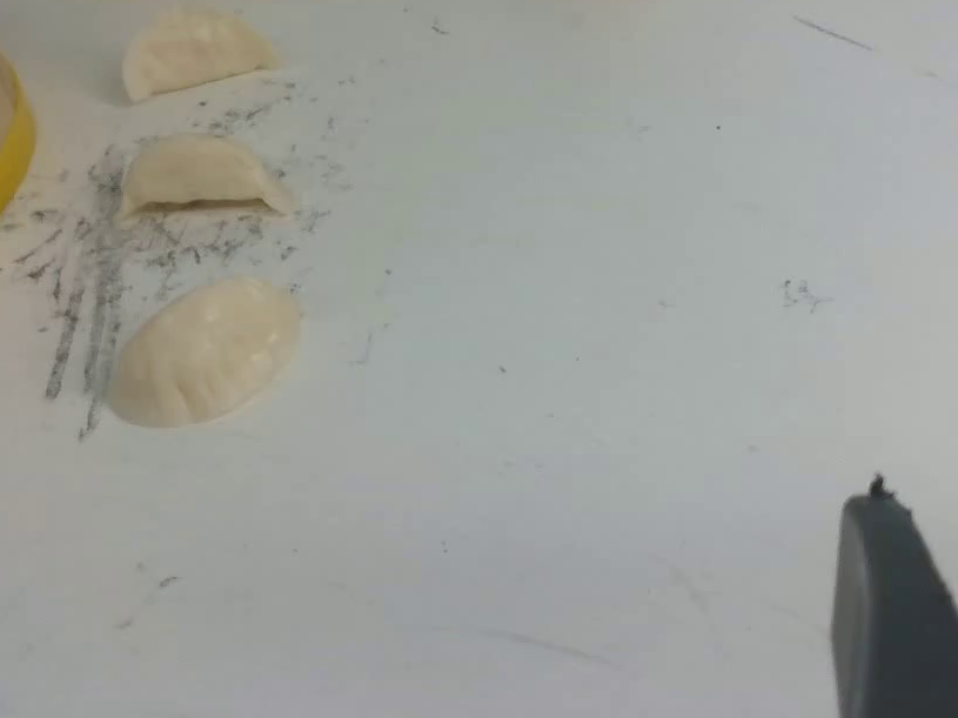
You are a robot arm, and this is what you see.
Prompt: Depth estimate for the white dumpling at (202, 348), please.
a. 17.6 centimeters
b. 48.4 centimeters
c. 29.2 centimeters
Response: c

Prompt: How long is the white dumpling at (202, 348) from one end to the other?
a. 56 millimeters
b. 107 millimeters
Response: a

